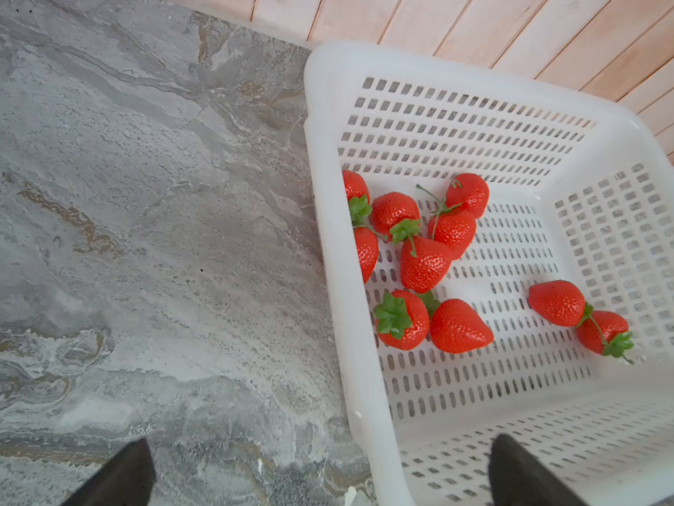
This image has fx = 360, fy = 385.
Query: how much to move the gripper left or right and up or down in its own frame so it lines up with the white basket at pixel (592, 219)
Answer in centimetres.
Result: right: 26.4 and down: 4.6
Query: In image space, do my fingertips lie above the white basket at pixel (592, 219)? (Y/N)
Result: N.
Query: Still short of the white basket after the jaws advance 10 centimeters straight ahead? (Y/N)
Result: Y.
